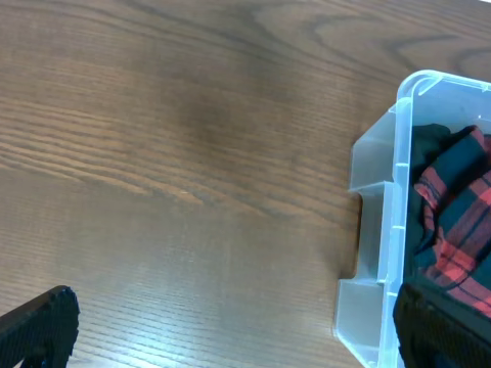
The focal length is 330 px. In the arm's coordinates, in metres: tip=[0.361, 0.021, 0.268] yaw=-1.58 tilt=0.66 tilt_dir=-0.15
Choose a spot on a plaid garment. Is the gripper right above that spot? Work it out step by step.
Plaid garment: pixel (484, 187)
Going straight down, the gripper lands at: (199, 264)
Gap right in the image ≈ 0.251 m
Gap up in the image ≈ 0.072 m
Image right, in the arm's axes = (cos(yaw), sin(yaw)) = (cos(-1.58), sin(-1.58)) = (-0.009, -1.000)
Image up, in the arm's axes = (-sin(yaw), cos(yaw)) = (1.000, -0.009)
Move = gap right * image right + gap up * image up = 0.251 * (-0.009, -1.000) + 0.072 * (1.000, -0.009) = (0.070, -0.252) m
Goal = tip + move = (0.361, 0.021) + (0.070, -0.252) = (0.431, -0.231) m
Distance to move = sqrt(0.070^2 + (-0.252)^2) = 0.262 m
Lined up (within 0.02 m)? 0.262 >= 0.02, so no
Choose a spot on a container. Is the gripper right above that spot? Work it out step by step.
Container: pixel (454, 101)
Going straight down, the gripper lands at: (199, 264)
Gap right in the image ≈ 0.220 m
Gap up in the image ≈ 0.146 m
Image right, in the arm's axes = (cos(yaw), sin(yaw)) = (cos(-1.58), sin(-1.58)) = (-0.009, -1.000)
Image up, in the arm's axes = (-sin(yaw), cos(yaw)) = (1.000, -0.009)
Move = gap right * image right + gap up * image up = 0.220 * (-0.009, -1.000) + 0.146 * (1.000, -0.009) = (0.144, -0.221) m
Goal = tip + move = (0.361, 0.021) + (0.144, -0.221) = (0.505, -0.200) m
Distance to move = sqrt(0.144^2 + (-0.221)^2) = 0.264 m
Lined up (within 0.02 m)? 0.264 >= 0.02, so no
